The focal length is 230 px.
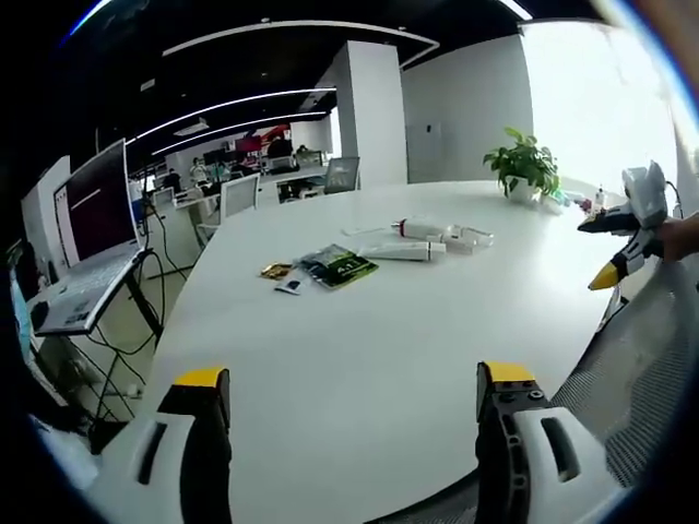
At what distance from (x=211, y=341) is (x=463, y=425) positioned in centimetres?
35.9

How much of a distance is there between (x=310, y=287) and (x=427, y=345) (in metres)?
0.23

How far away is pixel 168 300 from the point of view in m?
1.70

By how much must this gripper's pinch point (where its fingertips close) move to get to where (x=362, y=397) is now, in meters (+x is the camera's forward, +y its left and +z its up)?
(0.090, -0.011, -0.094)

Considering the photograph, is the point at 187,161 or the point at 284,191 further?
the point at 187,161

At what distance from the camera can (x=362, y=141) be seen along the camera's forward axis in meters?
2.69

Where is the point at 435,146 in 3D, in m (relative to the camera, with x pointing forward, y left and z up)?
(3.122, -1.259, 1.790)

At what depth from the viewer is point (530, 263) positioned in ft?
1.33

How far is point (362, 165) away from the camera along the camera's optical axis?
9.294ft

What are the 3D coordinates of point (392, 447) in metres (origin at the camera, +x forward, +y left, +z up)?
(0.161, -0.035, -0.171)

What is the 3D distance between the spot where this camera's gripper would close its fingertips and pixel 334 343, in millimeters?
177

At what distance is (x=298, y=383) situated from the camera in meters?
0.23

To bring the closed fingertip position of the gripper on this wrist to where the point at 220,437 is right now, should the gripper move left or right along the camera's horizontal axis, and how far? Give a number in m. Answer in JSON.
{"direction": "left", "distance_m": 0.045}

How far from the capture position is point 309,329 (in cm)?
31.7

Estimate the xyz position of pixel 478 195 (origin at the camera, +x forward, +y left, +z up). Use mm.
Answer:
(973, -605, 320)

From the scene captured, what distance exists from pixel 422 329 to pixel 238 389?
0.828 ft

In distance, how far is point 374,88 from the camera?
239.7 centimetres

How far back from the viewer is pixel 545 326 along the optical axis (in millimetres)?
250

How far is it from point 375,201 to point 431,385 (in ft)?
2.70

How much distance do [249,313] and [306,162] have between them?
4.00 m

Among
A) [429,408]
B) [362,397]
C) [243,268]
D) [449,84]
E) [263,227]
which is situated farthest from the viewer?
[449,84]

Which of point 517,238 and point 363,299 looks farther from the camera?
point 517,238

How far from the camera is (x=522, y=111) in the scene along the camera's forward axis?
1.60m

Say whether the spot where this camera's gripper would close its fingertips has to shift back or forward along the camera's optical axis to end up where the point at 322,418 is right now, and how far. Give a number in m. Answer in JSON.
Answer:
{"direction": "forward", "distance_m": 0.070}

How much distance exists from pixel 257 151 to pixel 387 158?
310.5 cm

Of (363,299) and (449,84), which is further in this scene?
(449,84)

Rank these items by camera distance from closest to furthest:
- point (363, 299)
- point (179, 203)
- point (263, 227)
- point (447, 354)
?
point (447, 354) < point (363, 299) < point (263, 227) < point (179, 203)
